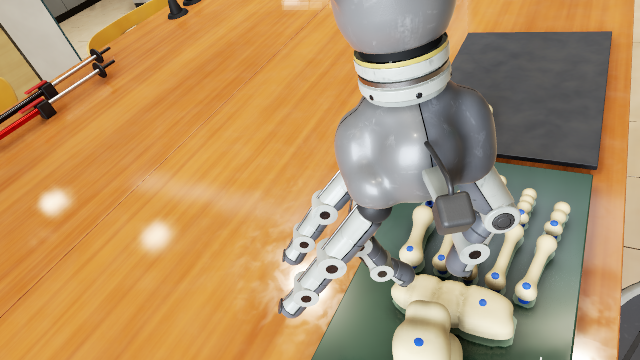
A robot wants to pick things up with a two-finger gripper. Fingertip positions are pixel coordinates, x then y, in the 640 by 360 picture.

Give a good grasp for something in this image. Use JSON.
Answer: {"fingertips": [[519, 266], [552, 278]]}

